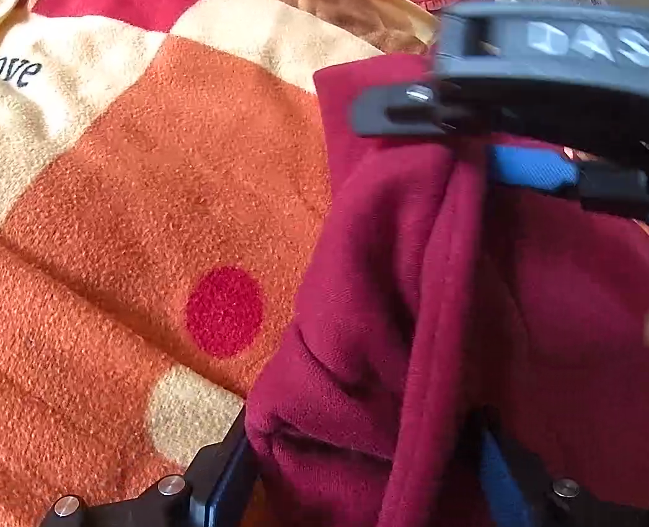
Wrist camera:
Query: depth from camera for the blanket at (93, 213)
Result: The blanket at (93, 213) appears at a camera distance of 11.9 centimeters.
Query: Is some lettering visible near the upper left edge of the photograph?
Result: Yes, it is.
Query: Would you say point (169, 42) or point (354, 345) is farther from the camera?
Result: Of point (169, 42) and point (354, 345), the one sitting further away is point (169, 42).
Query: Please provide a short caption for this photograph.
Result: A robotic gripper is positioned around a maroon cloth above a colourful patterned fabric.
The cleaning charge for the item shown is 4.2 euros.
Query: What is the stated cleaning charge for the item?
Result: 4.2 euros
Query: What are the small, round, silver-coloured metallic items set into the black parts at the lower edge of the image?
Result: Metal screws or fasteners
